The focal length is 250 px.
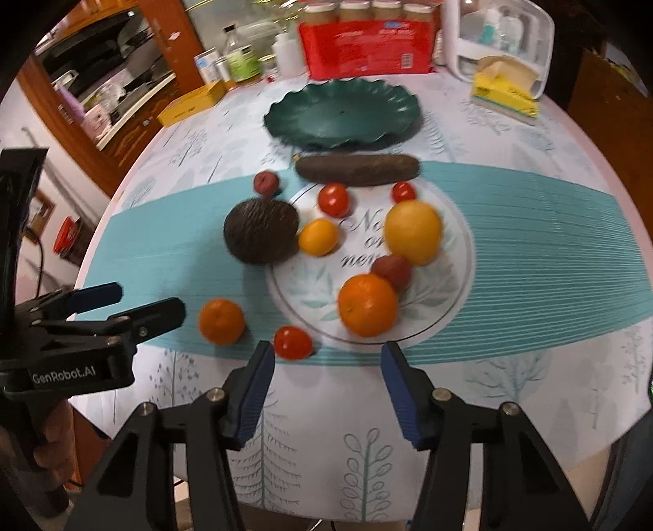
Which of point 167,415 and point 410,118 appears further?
point 410,118

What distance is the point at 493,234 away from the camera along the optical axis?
210 millimetres

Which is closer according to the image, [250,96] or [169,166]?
[169,166]

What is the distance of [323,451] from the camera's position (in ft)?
0.520

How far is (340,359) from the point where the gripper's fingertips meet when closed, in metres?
0.064

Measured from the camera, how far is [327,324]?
0.201m

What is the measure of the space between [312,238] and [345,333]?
0.084 metres

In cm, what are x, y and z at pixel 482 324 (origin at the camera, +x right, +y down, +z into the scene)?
(13.0, 3.6, 17.9)

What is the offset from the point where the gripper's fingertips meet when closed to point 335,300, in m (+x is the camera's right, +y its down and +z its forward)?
(0.005, -0.020, 0.080)

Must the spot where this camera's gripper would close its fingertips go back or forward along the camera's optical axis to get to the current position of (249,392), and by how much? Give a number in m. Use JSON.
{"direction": "back", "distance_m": 0.046}

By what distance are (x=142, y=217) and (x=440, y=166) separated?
448 millimetres

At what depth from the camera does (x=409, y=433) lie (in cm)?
7.1

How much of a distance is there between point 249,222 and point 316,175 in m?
0.102

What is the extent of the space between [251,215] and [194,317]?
0.120 meters

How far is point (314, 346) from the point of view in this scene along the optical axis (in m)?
0.195

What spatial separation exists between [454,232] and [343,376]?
168 millimetres

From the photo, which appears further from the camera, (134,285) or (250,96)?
(250,96)

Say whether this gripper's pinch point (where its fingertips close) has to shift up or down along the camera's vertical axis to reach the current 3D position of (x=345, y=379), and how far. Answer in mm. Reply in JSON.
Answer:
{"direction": "down", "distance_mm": 39}

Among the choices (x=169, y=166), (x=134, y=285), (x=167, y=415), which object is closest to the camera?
(x=167, y=415)

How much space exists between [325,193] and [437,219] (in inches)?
4.23

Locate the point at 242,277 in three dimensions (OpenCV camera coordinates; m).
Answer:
(-0.083, -0.003, 0.234)

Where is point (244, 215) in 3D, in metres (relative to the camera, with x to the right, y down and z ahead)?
(-0.068, -0.054, 0.192)

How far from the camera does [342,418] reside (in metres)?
0.168

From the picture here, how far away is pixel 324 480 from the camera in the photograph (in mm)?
147

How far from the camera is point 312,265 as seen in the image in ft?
0.742

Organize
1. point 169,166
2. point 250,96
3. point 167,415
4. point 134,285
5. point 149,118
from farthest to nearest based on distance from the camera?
point 149,118, point 250,96, point 169,166, point 134,285, point 167,415

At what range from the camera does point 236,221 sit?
7.55 inches
